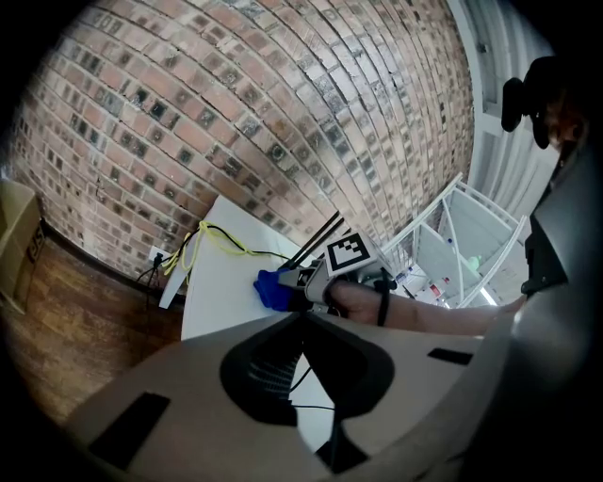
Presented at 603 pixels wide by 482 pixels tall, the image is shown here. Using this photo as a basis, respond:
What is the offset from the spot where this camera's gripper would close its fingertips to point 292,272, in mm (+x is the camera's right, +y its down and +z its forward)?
(-25, 9, 153)

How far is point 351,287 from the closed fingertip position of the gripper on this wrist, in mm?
93

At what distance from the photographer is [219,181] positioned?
392mm

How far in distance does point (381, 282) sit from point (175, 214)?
0.607 meters

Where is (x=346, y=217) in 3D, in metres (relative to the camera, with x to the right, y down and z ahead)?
(0.219, -0.105, 0.673)

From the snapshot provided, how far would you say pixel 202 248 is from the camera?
0.236 metres

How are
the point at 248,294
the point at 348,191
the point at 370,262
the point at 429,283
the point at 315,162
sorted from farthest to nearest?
1. the point at 429,283
2. the point at 348,191
3. the point at 315,162
4. the point at 248,294
5. the point at 370,262

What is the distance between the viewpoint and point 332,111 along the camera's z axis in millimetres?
354

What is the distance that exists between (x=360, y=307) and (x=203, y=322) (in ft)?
0.690

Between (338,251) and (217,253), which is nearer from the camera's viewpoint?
(338,251)

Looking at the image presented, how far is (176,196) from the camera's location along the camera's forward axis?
36.4cm

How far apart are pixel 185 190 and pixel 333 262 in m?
0.486

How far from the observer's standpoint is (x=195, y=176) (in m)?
0.354

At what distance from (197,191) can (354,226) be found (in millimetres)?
715

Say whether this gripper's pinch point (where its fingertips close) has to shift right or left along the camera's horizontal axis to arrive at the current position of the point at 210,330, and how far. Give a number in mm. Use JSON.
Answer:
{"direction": "left", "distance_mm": 131}

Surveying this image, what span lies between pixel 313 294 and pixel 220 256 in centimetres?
19.5

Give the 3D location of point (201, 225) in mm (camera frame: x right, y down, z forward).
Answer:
(-211, -29, 263)

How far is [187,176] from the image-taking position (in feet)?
1.130

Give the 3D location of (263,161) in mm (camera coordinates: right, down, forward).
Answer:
(-118, -242, 401)

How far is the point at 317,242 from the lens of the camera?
311 mm

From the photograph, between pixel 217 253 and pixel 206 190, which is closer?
pixel 217 253

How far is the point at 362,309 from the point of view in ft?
0.542

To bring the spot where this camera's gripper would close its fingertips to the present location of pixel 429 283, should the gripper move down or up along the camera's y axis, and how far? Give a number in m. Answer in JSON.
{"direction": "down", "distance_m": 0.655}

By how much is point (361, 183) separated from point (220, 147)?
0.545 metres

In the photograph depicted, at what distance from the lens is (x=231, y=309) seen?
20.3 cm

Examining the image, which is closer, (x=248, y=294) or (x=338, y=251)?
(x=338, y=251)

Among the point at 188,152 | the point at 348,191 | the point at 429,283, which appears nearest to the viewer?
the point at 188,152
